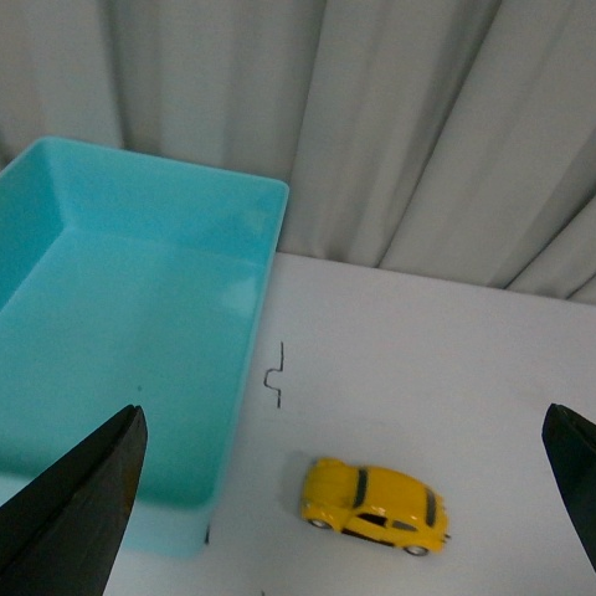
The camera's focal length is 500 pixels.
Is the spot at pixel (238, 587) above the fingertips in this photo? No.
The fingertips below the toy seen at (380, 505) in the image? No.
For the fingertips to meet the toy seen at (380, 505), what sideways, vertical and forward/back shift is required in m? 0.050 m right, 0.212 m down and 0.141 m forward in the gripper frame.
